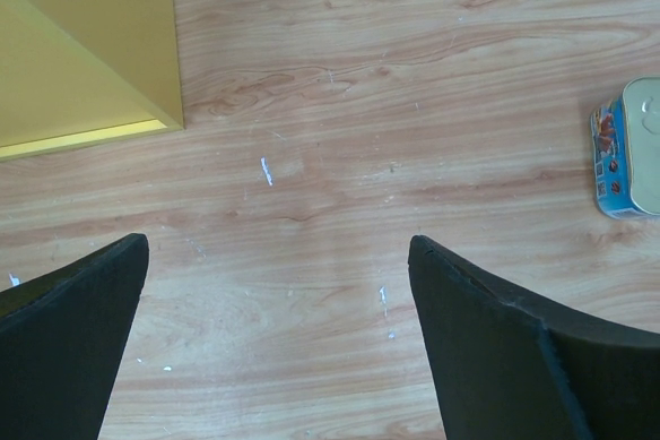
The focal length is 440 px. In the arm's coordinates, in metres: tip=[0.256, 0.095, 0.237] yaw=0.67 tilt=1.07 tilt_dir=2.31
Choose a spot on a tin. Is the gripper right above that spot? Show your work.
Tin: pixel (626, 124)
Going straight down, the gripper lands at: (322, 264)
Error right in the picture ≈ 0.222 m
Error up in the picture ≈ 0.096 m
Picture right, in the arm's axes = (cos(yaw), sin(yaw)) = (cos(0.67), sin(0.67)) = (0.784, 0.621)
Picture up, in the arm's axes = (-sin(yaw), cos(yaw)) = (-0.621, 0.784)
Move = error right × picture right + error up × picture up = 0.222 × (0.784, 0.621) + 0.096 × (-0.621, 0.784) = (0.114, 0.213) m
New position = tip + move = (0.256, 0.095) + (0.114, 0.213) = (0.370, 0.308) m
Distance to move = √(0.114² + 0.213²) = 0.242 m
Lined up (within 0.02 m)? 0.242 ≥ 0.02, so no
